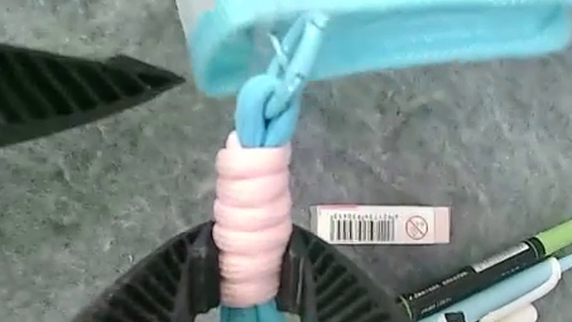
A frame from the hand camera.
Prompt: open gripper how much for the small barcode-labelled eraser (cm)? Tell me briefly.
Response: Maybe 1.6 centimeters.

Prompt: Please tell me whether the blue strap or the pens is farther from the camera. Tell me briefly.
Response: The pens is deeper.

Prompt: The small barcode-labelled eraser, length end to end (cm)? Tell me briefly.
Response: Roughly 6.1 centimeters.

